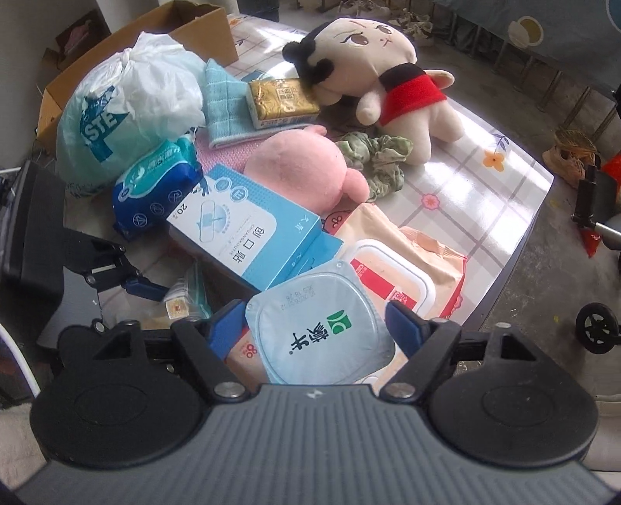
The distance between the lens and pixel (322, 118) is 34.5 cm.
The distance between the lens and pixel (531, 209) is 28.7 cm.
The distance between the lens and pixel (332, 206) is 26.0 cm.
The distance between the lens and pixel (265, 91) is 30.7 cm.
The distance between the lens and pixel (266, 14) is 118.6 cm.
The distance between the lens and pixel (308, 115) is 32.4 cm.
